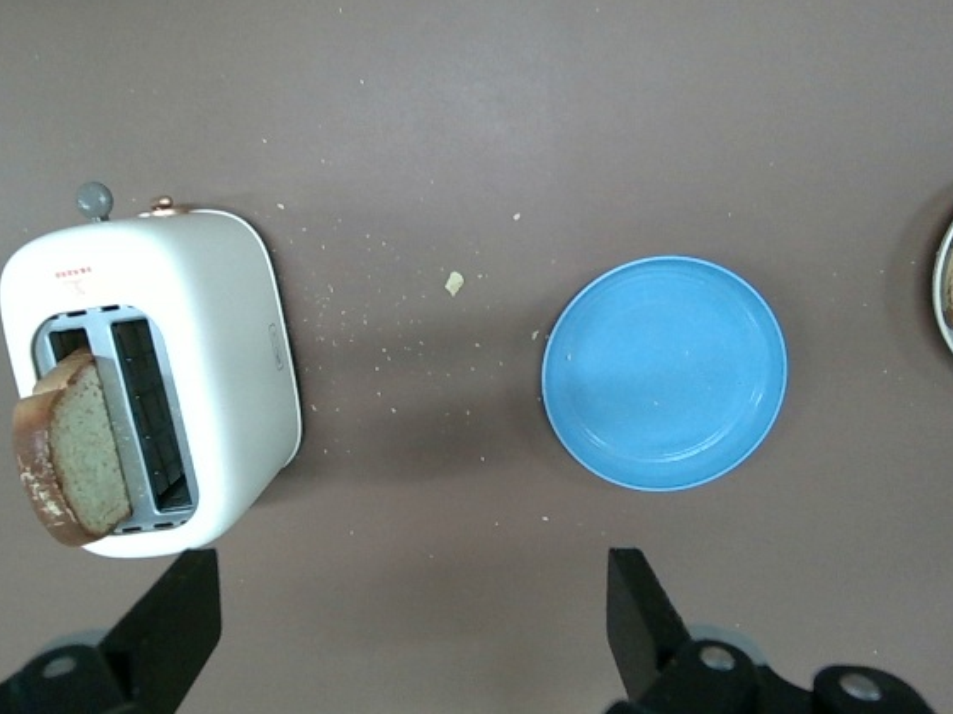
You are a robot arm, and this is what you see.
Prompt: Relative to the toaster, does the gripper go toward or away from it when sliding slightly right in the camera's view?
Response: away from

Prompt: For 'the gripper does not have the toaster on its ___ side' to be inaccurate in the camera view, which word goes in the blank, right or left?
Response: left

Prompt: Is less or more of the plate at (665, 361) found on the photo's right half than on its left half?
Response: more

